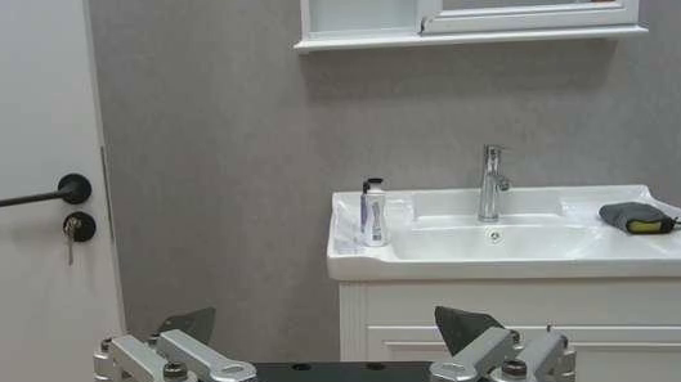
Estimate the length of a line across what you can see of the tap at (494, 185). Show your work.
Physical span ≈ 18.6 cm
Opposite edges: (492, 221), (498, 145)
Span in pixels = √((498 − 492)² + (221 − 145)²) = 76 px
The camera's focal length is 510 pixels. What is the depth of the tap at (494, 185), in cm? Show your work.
Depth = focal length × physical span / span in pixels = 510 × 18.6 / 76 = 124.8 cm
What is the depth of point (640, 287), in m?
0.866
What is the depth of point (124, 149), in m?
1.345
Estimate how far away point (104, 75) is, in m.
1.291
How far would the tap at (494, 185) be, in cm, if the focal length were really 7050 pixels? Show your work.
Depth = focal length × physical span / span in pixels = 7050 × 18.6 / 76 = 1725.4 cm
